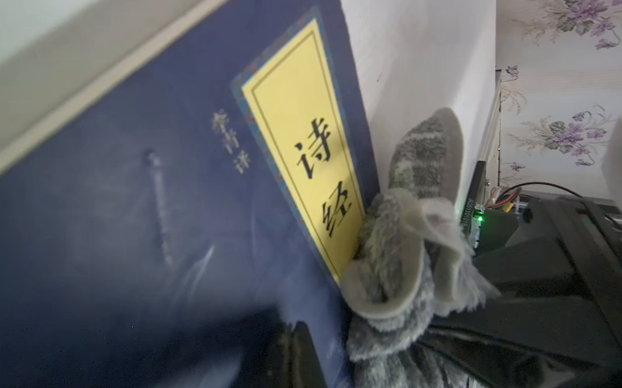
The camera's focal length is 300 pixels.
Depth of the spot at pixel (196, 150) from the viewer? (in cm) Number only.
Answer: 6.4
Could you work out the distance between the spot at pixel (196, 150) and the spot at pixel (554, 132)? (in cm) Number only.
Answer: 74.3
How far off is the spot at pixel (213, 164) from whoever took this picture? (in cm) Number only.
Answer: 6.9
